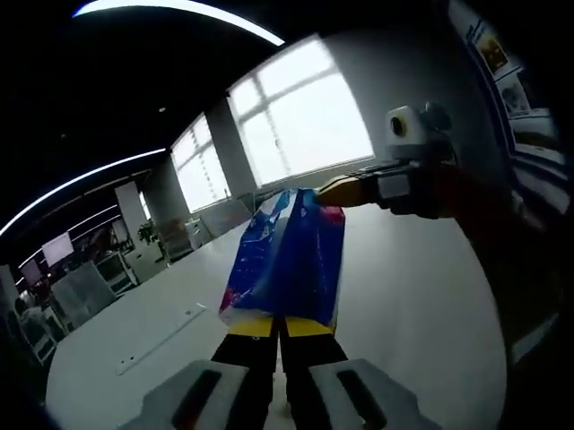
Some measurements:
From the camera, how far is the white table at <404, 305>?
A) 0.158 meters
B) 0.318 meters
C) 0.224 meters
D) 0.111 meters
C
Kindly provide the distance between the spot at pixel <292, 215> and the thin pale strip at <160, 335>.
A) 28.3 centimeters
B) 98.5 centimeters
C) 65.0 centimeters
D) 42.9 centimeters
D
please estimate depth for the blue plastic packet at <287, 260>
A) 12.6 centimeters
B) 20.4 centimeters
A
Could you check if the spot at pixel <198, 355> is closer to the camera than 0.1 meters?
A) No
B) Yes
A
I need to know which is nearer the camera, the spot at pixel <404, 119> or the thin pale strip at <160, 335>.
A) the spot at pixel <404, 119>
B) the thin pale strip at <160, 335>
A
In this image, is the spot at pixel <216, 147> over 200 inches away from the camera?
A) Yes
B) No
B
